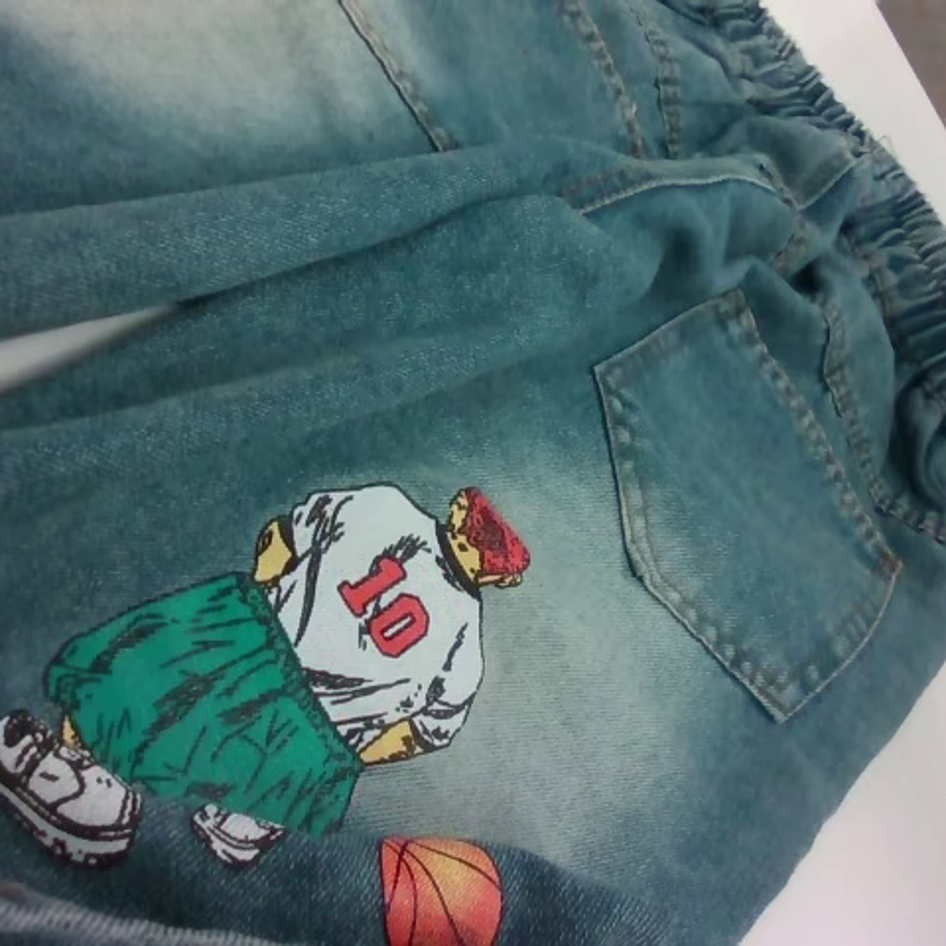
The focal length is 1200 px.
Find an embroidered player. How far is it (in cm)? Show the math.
Pixel: (241, 694)
Endpoints: (207, 583), (345, 810)
Apparent size = sqrt((345 - 207)^2 + (810 - 583)^2) = 266 px
True size: about 5.0 cm
Depth = focal length * true size / apparent size = 1200 * 5.0 / 266 = 22.6 cm
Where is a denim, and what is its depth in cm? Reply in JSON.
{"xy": [574, 257], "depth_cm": 30.0}
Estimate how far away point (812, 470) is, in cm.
41.0
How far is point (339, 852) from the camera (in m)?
0.218
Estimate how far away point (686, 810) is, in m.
0.292
